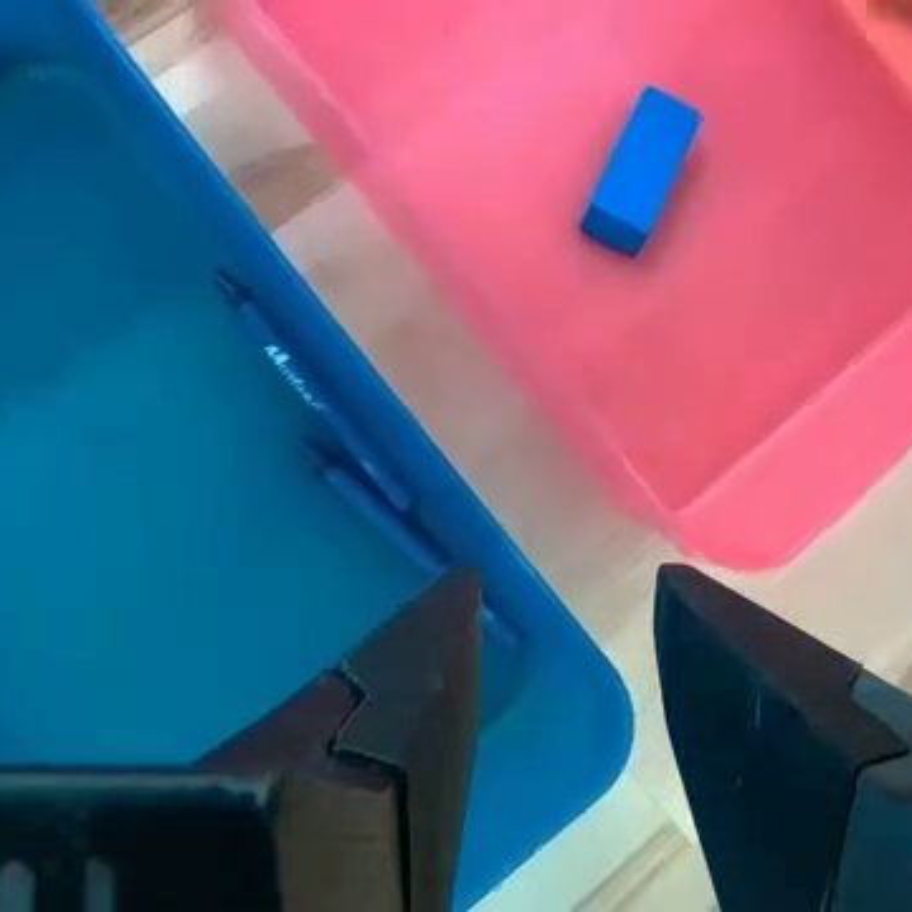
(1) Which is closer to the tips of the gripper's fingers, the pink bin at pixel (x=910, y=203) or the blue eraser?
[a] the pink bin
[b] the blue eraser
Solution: b
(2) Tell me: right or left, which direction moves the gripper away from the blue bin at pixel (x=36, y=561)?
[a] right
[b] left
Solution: a
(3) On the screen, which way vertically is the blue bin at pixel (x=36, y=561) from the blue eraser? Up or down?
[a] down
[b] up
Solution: a
